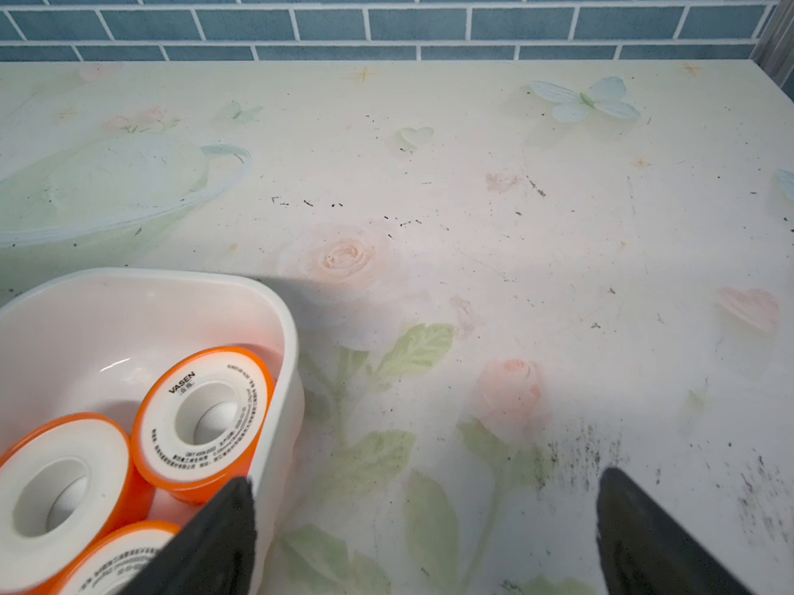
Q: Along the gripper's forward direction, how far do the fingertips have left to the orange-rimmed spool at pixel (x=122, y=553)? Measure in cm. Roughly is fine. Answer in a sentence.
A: Projected onto the approach axis, the distance from the fingertips to the orange-rimmed spool at pixel (x=122, y=553) comes to 4 cm.
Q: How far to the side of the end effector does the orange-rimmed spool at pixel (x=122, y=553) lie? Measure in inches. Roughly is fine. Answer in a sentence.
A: In the left-right direction, the orange-rimmed spool at pixel (x=122, y=553) is displaced from the claw by 5 in left.
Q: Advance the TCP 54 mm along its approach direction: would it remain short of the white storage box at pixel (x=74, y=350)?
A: yes
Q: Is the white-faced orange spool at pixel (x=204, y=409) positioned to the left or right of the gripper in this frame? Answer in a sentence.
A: The lateral correction needed for the white-faced orange spool at pixel (x=204, y=409) is to the left.
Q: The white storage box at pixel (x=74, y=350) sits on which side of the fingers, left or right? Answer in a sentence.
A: From the hand's current position, the white storage box at pixel (x=74, y=350) is to the left.
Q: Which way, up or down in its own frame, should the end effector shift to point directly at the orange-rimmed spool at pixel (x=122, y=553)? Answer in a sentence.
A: In the tool frame, the vertical direction toward the orange-rimmed spool at pixel (x=122, y=553) is down.
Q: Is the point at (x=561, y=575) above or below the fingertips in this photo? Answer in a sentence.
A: The point at (x=561, y=575) appears below the fingertips in the photo.
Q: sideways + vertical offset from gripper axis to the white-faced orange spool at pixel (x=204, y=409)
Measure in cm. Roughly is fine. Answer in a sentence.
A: The alignment correction needed for the white-faced orange spool at pixel (x=204, y=409) in the end effector's frame is 12 cm left and 9 cm down.
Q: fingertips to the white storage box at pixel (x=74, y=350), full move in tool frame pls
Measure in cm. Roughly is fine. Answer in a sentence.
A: The TCP reaches the white storage box at pixel (x=74, y=350) after a tool-frame translation of 20 cm left, 7 cm down and 13 cm forward.
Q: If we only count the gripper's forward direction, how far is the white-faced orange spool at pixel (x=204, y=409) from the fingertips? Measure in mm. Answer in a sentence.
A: Along where the gripper points, the separation between its tips and the white-faced orange spool at pixel (x=204, y=409) is 104 mm.
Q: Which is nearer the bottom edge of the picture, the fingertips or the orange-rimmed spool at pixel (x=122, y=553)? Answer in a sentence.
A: The orange-rimmed spool at pixel (x=122, y=553) is closer to the bottom edge than the fingertips.
